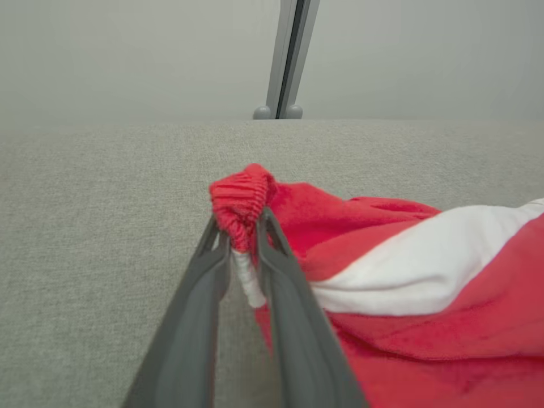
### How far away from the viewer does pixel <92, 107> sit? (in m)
I'd estimate 0.500 meters.

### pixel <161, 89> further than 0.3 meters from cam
yes

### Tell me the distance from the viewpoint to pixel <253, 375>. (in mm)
Looks like 127 millimeters.

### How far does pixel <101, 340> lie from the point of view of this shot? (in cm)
That's 12.6 centimeters.

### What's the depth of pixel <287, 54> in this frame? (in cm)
Roughly 54.3 centimeters from the viewpoint.

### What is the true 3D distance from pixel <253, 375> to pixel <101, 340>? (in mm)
Around 74 millimeters.

